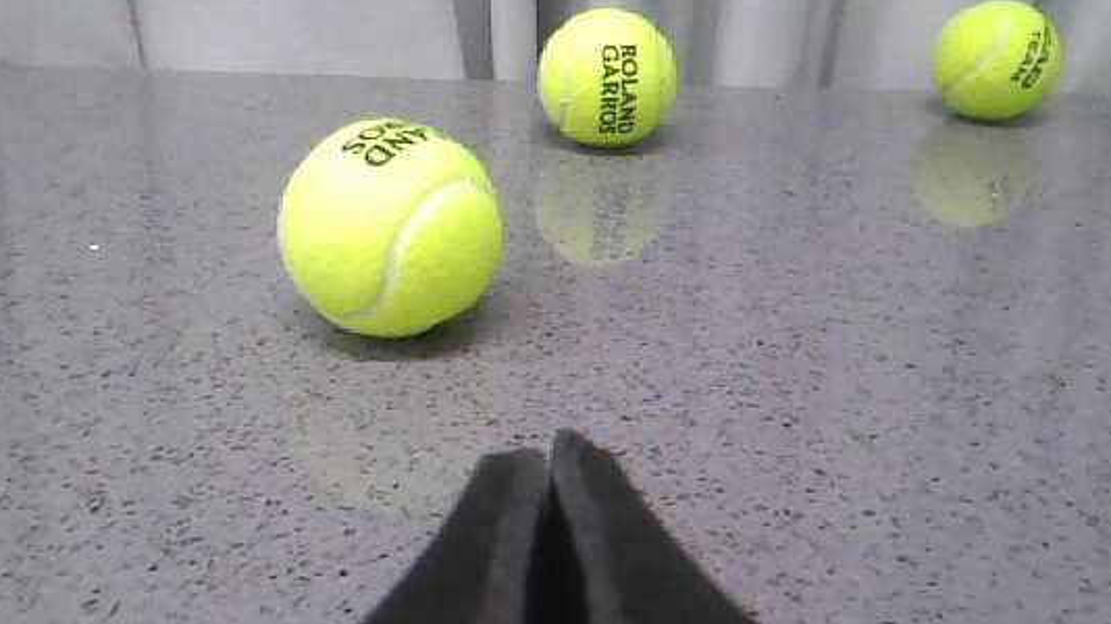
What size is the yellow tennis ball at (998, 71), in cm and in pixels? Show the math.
Physical size ≈ 6.3 cm
Edge pixels: (998, 1), (998, 117)
Apparent size = 117 - 1 = 116 px
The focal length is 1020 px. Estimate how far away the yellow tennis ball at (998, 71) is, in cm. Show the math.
Distance = focal length * physical size / apparent size = 1020 * 6.3 / 116 = 55.4 cm
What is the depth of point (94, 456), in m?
0.267
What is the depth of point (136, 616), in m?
0.216
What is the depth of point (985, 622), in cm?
22.0
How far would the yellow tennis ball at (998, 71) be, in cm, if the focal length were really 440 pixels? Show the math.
Distance = focal length * physical size / apparent size = 440 * 6.3 / 116 = 23.9 cm
